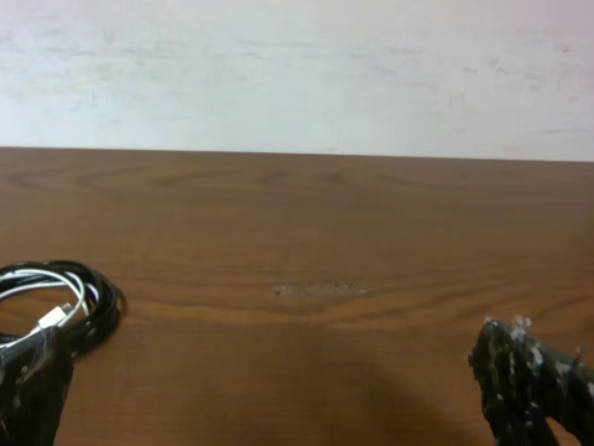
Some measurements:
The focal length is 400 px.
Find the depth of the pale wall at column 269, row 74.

Looks like 552 mm.

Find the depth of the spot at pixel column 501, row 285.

Looks like 384 mm.

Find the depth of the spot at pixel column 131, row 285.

Looks like 347 mm.

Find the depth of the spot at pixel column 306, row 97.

Looks like 571 mm.

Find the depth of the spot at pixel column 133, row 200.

Looks like 469 mm.

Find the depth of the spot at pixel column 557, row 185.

Looks like 576 mm.

